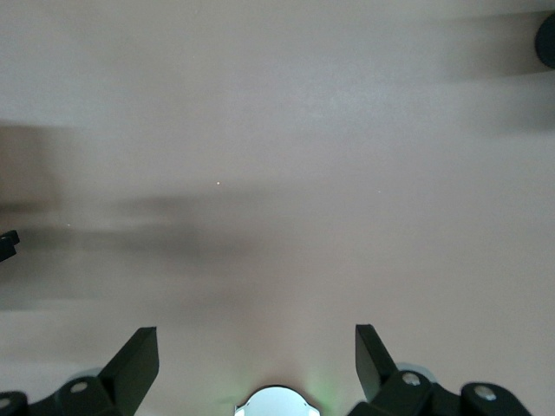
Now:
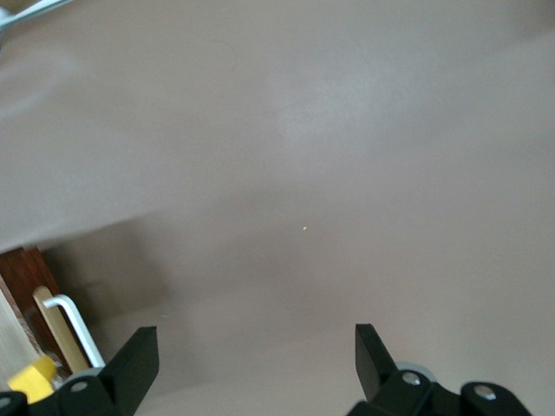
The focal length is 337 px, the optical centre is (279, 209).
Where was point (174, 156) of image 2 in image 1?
[119, 78]
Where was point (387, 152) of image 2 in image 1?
[309, 137]
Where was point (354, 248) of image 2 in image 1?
[257, 213]
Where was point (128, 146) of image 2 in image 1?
[78, 53]
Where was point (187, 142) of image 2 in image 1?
[135, 69]
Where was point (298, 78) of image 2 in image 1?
[251, 45]
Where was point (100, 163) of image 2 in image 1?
[45, 60]
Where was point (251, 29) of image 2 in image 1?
out of view
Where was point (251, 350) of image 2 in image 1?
[141, 278]
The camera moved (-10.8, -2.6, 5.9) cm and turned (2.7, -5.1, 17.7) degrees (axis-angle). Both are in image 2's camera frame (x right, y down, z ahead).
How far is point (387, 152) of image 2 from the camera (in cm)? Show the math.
In image 1: (309, 137)
Lens distortion: small
Without the rotation = (309, 137) rotated by (-2.7, 5.1, -17.7) degrees = (318, 142)
Shift in x = 318 − 387 = -69 px
Pixels from centre = 318 − 279 = 39 px
Depth = (focal length × move right − pixels from centre × move ahead) ÷ shift = (337 × (-10.8) − 39 × 5.9) ÷ (-69) = (-3639.6 − 230.1) ÷ (-69) = -3869.7 ÷ (-69) = 56.1 cm
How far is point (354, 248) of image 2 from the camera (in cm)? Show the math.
In image 1: (257, 213)
Lens distortion: small
Without the rotation = (257, 213) rotated by (-2.7, 5.1, -17.7) degrees = (291, 231)
Shift in x = 291 − 354 = -63 px
Pixels from centre = 291 − 279 = 12 px
Depth = (focal length × move right − pixels from centre × move ahead) ÷ shift = (337 × (-10.8) − 12 × 5.9) ÷ (-63) = (-3639.6 − 70.8) ÷ (-63) = -3710.4 ÷ (-63) = 58.9 cm
